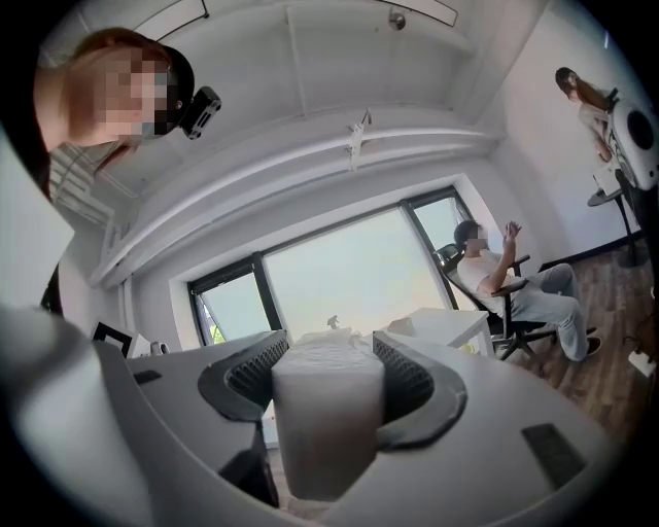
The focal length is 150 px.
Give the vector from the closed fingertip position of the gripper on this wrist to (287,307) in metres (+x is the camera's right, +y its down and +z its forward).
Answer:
(-0.404, 0.398, 1.327)

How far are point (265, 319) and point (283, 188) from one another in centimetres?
127.0

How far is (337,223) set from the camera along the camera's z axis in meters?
1.55

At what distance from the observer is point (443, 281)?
4.432 feet

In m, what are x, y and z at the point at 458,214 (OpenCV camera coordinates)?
(1.708, -0.612, 1.687)

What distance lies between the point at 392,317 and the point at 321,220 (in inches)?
44.81

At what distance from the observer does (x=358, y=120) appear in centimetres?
82.3

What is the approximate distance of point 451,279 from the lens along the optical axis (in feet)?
3.26

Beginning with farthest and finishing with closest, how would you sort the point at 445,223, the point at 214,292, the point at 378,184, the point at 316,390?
1. the point at 445,223
2. the point at 214,292
3. the point at 378,184
4. the point at 316,390

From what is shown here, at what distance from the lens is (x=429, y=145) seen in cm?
108.4

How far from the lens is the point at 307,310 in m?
1.43

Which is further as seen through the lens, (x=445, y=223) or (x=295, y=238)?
(x=445, y=223)

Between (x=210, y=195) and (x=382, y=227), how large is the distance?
5.216 ft

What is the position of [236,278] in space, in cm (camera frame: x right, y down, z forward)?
(-95.8, 18.4, 143.7)

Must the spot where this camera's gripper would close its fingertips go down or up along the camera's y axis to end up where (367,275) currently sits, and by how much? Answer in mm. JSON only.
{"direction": "down", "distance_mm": 94}

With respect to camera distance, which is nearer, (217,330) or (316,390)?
(316,390)

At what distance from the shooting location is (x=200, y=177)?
718 millimetres

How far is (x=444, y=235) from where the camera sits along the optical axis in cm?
169.0

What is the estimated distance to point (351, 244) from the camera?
1.58 meters

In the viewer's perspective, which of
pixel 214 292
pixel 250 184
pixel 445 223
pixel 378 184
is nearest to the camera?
pixel 250 184

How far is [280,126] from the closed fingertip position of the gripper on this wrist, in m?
1.10

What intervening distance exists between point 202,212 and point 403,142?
5.472 ft

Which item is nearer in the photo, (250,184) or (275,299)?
(250,184)

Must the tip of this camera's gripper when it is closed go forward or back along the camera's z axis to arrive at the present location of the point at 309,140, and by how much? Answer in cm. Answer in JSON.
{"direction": "forward", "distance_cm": 69.4}

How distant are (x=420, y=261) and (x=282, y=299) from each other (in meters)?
1.47

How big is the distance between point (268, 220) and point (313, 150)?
2.207ft

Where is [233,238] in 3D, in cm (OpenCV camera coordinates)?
(-84.4, -19.2, 121.6)
